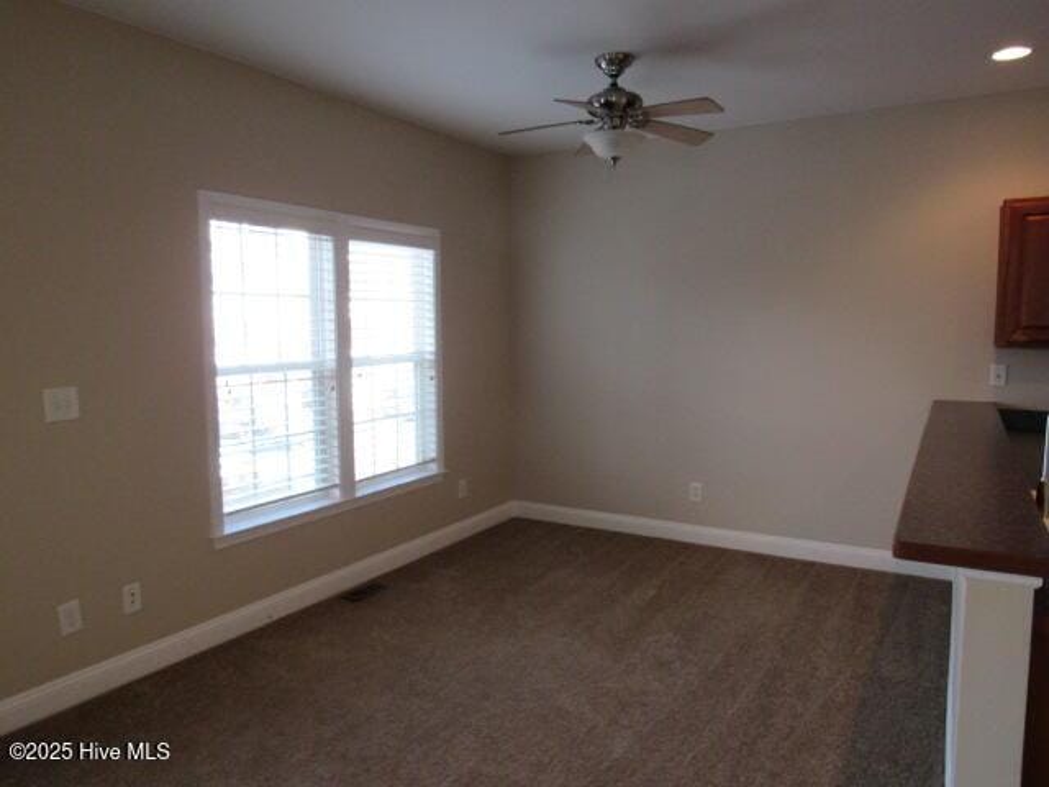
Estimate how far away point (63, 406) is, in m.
2.670
